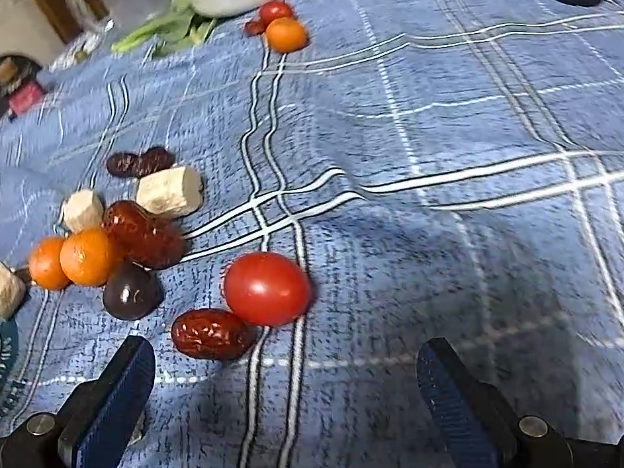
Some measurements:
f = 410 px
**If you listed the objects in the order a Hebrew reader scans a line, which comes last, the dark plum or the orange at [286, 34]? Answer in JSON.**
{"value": "the dark plum"}

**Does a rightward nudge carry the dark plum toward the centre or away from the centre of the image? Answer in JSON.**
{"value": "toward the centre"}

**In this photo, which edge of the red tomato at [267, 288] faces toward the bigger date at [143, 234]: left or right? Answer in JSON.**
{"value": "left"}

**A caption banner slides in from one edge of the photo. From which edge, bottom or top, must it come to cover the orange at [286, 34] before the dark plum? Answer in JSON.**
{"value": "top"}

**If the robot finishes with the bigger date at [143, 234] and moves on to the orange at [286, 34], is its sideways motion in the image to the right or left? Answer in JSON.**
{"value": "right"}

